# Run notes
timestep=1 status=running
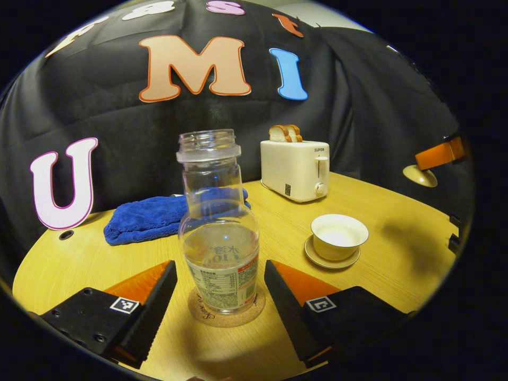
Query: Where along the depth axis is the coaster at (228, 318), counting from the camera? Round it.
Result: 12 cm
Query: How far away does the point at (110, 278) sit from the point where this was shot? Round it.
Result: 14 cm
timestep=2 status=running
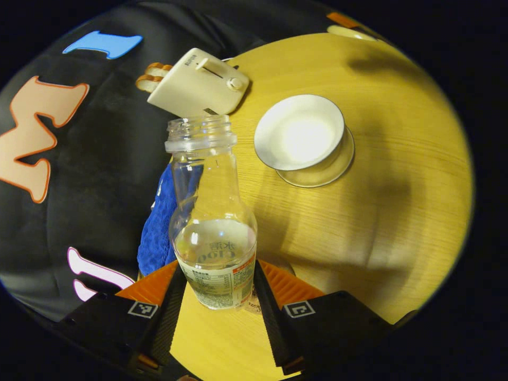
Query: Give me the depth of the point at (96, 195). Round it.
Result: 29 cm
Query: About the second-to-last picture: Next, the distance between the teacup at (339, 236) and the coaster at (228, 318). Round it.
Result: 19 cm
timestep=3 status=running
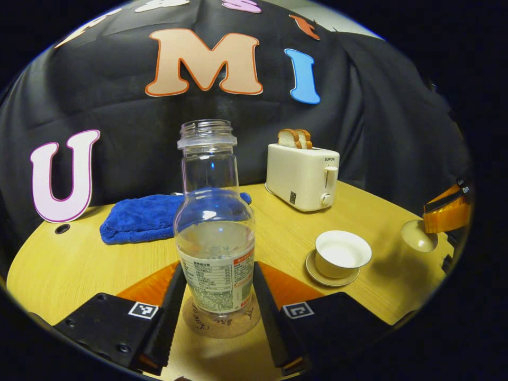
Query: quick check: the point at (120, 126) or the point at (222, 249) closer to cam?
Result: the point at (222, 249)
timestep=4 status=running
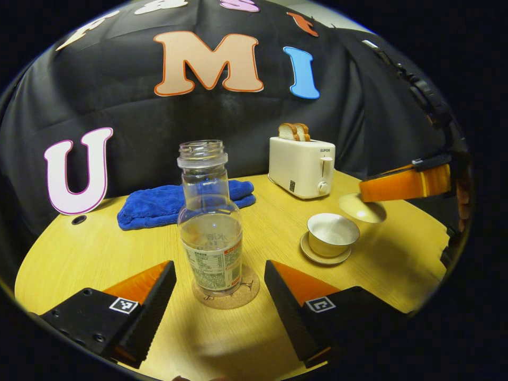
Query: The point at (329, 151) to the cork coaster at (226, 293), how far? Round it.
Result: 40 cm
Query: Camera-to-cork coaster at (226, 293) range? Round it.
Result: 16 cm
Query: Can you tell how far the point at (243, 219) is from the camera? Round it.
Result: 34 cm
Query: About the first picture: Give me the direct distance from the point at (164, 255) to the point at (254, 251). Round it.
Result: 20 cm
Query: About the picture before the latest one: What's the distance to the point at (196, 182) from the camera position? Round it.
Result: 9 cm
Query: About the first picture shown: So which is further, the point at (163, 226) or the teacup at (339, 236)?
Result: the point at (163, 226)
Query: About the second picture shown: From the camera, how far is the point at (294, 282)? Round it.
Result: 10 cm
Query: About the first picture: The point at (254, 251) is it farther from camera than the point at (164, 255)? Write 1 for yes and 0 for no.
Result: 0
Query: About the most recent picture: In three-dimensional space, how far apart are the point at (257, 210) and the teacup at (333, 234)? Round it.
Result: 18 cm
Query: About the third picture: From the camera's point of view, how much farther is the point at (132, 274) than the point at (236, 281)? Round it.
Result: 7 cm
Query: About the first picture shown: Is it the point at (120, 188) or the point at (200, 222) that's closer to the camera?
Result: the point at (200, 222)
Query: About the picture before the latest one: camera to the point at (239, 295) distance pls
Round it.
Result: 11 cm
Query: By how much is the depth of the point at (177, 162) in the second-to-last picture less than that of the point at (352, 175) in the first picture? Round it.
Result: 27 cm
